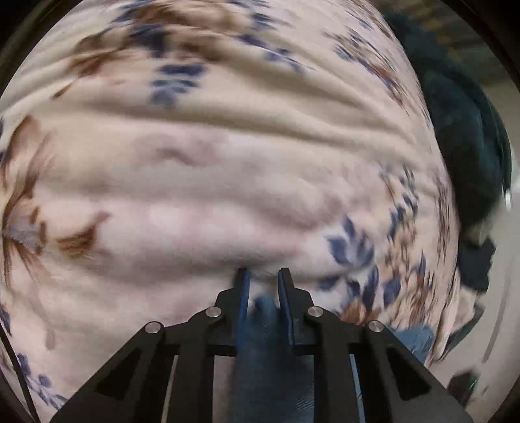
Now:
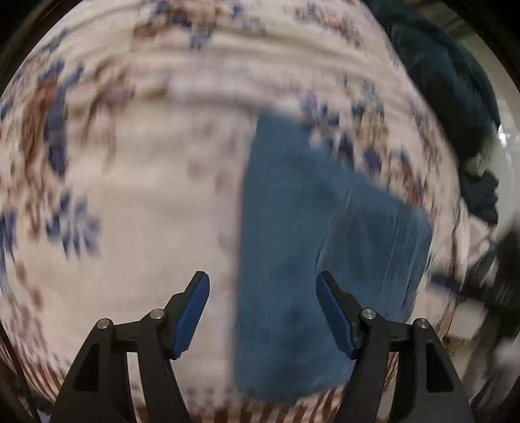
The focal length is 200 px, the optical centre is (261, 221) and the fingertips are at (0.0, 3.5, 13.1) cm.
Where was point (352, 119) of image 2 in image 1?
[388, 238]
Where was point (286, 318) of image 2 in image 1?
out of view
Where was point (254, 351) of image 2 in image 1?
out of view
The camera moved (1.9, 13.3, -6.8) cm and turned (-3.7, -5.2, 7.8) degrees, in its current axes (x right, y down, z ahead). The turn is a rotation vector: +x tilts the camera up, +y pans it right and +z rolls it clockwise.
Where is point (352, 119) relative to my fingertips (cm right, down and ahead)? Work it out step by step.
In image 1: (388, 238)
Lens distortion: too large to triangulate
Estimated depth ≈ 23.2 cm
Right of the camera ≈ 12.7 cm
Down from the camera ≈ -14.4 cm
Offset = (right, down, depth) - fingertips = (12.7, -14.4, 23.2) - (0.0, 3.5, 13.1) = (12.7, -17.9, 10.1) cm
If I closed now, would that point be between the fingertips? no
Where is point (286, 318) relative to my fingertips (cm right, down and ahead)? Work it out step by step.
In image 1: out of view, so can't triangulate
Estimated depth ≈ 16.3 cm
Right of the camera ≈ 2.2 cm
Down from the camera ≈ 8.7 cm
Offset = (right, down, depth) - fingertips = (2.2, 8.7, 16.3) - (0.0, 3.5, 13.1) = (2.2, 5.2, 3.2) cm
If I closed now, would that point be between the fingertips? no
